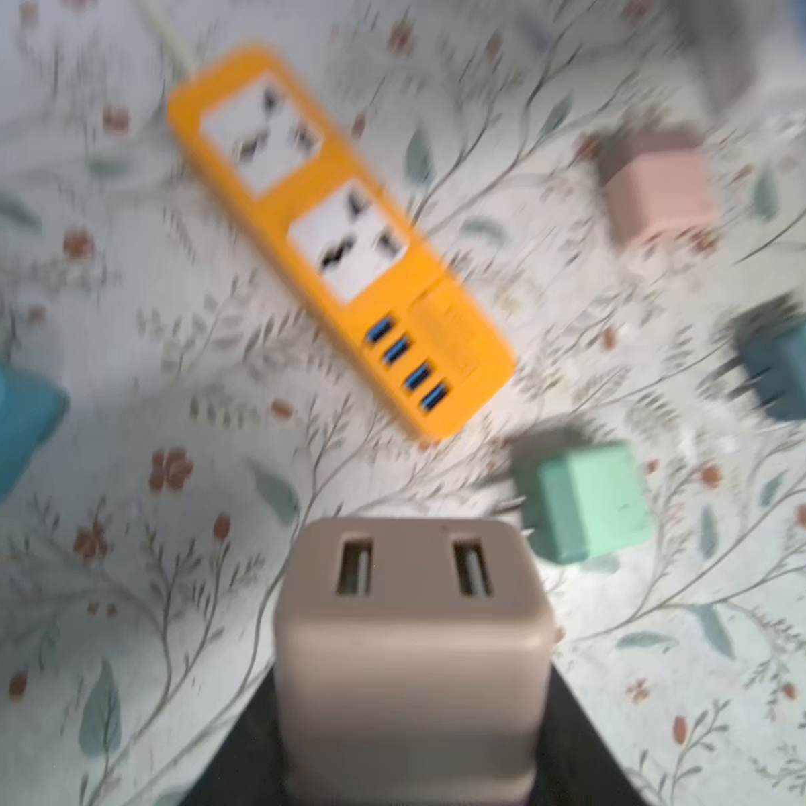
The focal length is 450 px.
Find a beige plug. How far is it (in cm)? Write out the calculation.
Location: (411, 628)
Edge pixels: (275, 661), (550, 661)
Size in pixels = 550 − 275 = 275 px
Physical size ≈ 3.9 cm
Distance from the camera = focal length × physical size / size in pixels = 450 × 3.9 / 275 = 6.4 cm
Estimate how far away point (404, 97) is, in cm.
21.8
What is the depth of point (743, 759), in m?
0.207
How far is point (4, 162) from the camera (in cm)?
18.2
